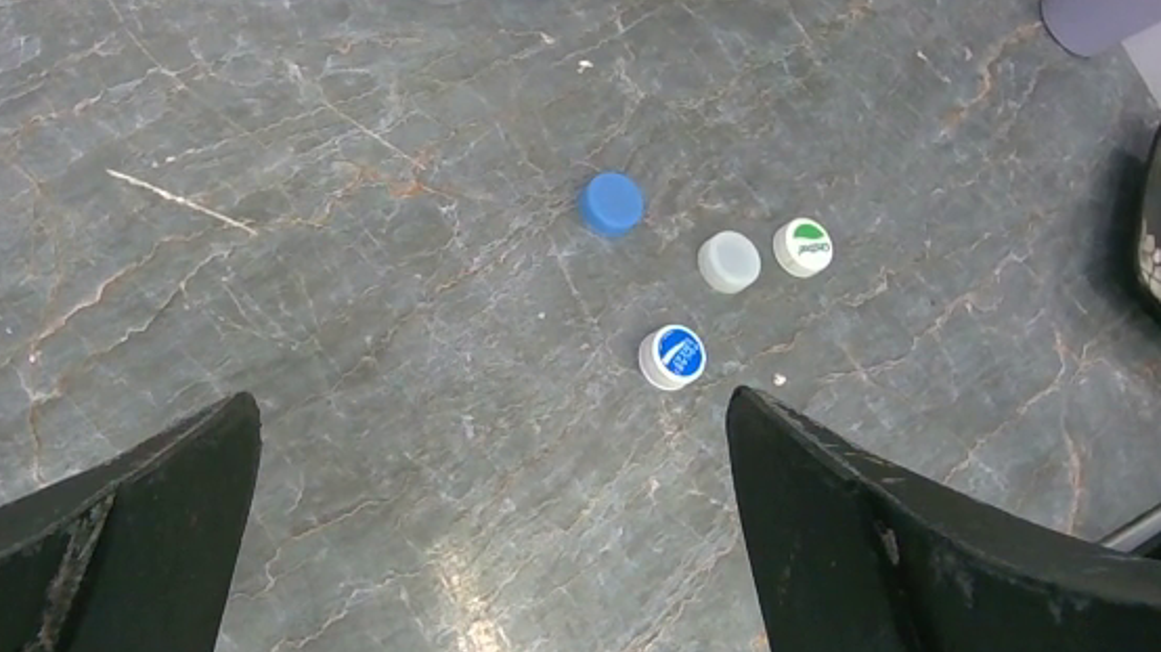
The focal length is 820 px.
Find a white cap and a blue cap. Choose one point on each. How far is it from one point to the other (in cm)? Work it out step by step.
White cap: pixel (730, 261), depth ≈ 43.5 cm
Blue cap: pixel (608, 202), depth ≈ 42.1 cm
Offset in the image plane ≈ 7.2 cm
Depth offset = 43.5 − 42.1 = 1.4 cm
Distance = √(offset in the image plane² + depth offset²) = √(7.2² + 1.4²) = 7.3 cm
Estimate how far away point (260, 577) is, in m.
0.321
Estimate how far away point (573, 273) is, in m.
0.414
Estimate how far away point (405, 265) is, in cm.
38.5
